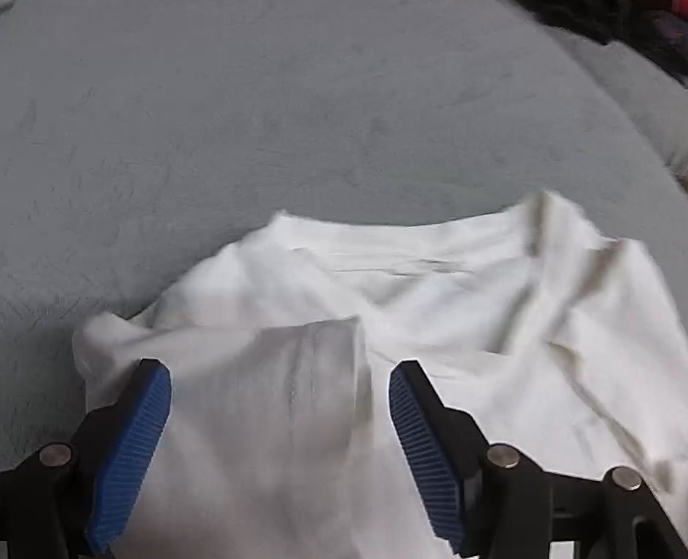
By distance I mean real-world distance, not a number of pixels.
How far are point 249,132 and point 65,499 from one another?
8.49 inches

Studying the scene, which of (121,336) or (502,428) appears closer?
(121,336)

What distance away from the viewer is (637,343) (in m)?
0.20

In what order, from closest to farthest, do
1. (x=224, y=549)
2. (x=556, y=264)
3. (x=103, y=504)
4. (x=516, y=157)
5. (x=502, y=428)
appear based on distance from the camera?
(x=103, y=504), (x=224, y=549), (x=502, y=428), (x=556, y=264), (x=516, y=157)

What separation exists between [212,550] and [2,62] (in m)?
0.36

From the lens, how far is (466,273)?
0.20 meters

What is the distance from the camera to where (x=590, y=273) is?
21.4 cm

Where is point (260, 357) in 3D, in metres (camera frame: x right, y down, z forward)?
(-0.025, 0.023, 0.133)

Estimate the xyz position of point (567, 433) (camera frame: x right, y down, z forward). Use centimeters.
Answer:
(9.9, 6.7, 17.2)

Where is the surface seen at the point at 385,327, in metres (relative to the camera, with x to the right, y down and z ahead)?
(0.016, 0.018, 0.168)

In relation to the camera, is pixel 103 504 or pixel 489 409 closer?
pixel 103 504

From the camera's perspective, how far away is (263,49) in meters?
0.30

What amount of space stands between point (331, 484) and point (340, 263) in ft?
0.30

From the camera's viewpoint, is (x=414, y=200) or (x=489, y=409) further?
(x=414, y=200)

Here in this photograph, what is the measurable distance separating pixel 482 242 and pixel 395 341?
0.249 ft

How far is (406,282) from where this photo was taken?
187 mm

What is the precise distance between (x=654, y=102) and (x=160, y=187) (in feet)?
2.02

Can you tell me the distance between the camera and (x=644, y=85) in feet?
1.61

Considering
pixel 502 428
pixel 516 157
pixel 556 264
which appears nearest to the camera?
pixel 502 428

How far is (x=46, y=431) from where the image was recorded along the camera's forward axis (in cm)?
12.9

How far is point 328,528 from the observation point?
113 millimetres

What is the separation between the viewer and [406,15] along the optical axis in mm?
392

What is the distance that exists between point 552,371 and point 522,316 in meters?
0.03
